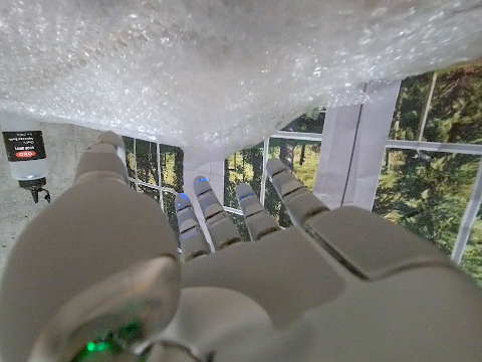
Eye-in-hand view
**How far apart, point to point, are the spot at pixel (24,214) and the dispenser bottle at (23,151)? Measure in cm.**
39.7 centimeters.

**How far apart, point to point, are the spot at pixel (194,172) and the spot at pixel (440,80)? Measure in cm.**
53.2 centimeters.

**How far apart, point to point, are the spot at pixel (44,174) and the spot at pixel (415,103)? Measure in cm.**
67.5 centimeters.

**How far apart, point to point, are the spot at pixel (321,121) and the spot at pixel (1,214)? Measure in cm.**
88.7 centimeters.

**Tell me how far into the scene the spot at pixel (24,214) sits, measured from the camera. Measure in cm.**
60.0 centimeters.

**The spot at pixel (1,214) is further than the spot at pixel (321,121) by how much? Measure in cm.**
7.4 centimeters.

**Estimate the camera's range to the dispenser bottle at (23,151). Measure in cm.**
35.7 centimeters.

